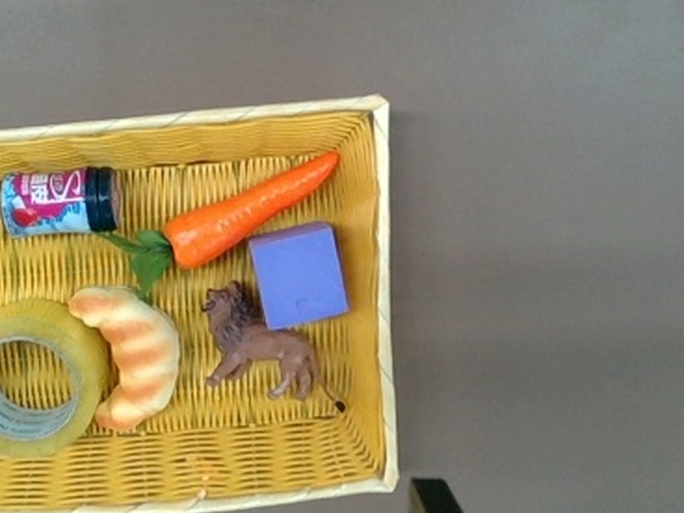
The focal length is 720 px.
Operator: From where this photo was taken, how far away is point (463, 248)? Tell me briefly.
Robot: Approximately 0.585 m.
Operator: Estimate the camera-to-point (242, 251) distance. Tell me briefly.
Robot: Roughly 0.557 m from the viewpoint.
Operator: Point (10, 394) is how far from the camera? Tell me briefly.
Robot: That's 0.555 m.
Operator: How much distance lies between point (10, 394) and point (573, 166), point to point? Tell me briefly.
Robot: About 0.483 m apart.
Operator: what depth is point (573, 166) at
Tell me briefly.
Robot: The camera is 0.585 m from point (573, 166).
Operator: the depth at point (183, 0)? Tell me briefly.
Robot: I'd say 0.517 m.
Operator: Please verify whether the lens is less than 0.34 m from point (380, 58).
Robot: No
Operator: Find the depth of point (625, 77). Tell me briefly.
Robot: Estimated at 0.577 m.
